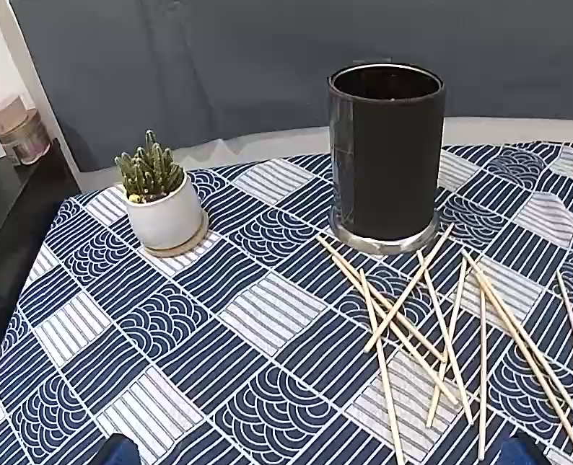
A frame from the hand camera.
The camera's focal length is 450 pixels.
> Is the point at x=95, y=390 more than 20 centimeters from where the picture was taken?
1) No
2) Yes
2)
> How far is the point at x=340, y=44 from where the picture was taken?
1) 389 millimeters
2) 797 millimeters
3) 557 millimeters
3)
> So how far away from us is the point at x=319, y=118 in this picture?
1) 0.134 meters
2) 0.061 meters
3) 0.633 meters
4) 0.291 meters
3)
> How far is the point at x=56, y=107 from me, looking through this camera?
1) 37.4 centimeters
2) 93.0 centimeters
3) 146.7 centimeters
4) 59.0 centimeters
4)
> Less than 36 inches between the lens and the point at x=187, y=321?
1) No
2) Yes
2)
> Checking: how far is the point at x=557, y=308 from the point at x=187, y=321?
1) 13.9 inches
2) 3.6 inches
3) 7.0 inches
1)
